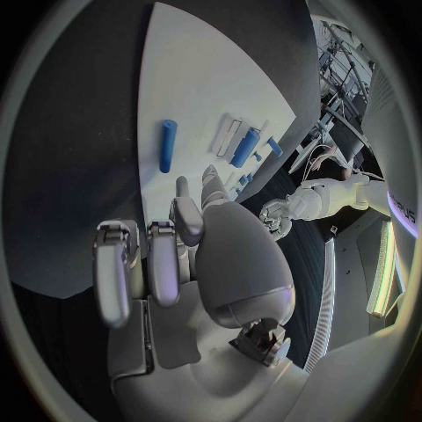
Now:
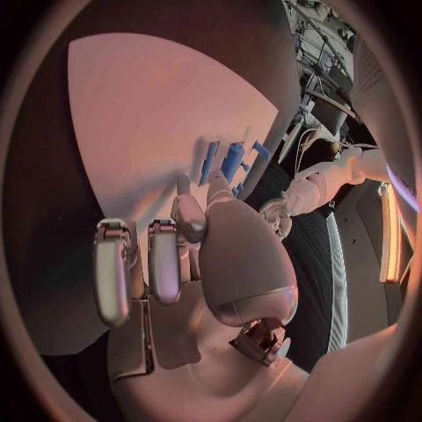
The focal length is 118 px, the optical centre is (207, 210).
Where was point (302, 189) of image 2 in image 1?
[306, 196]
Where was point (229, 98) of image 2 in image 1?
[254, 89]
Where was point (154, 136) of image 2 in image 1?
[193, 97]
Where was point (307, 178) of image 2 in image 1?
[312, 187]
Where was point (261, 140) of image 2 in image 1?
[276, 138]
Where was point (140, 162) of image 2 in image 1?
[177, 113]
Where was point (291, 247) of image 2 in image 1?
[286, 257]
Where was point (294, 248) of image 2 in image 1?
[290, 260]
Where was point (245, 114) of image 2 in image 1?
[265, 109]
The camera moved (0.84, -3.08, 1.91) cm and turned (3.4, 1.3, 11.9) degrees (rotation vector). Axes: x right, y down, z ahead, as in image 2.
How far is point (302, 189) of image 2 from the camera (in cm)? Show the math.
Same point in image 1: (306, 196)
Lens distortion: too large to triangulate
Depth ≈ 28.8 cm
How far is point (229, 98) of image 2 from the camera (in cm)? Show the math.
Same point in image 1: (254, 89)
Lens distortion: too large to triangulate
Depth ≈ 11.0 cm
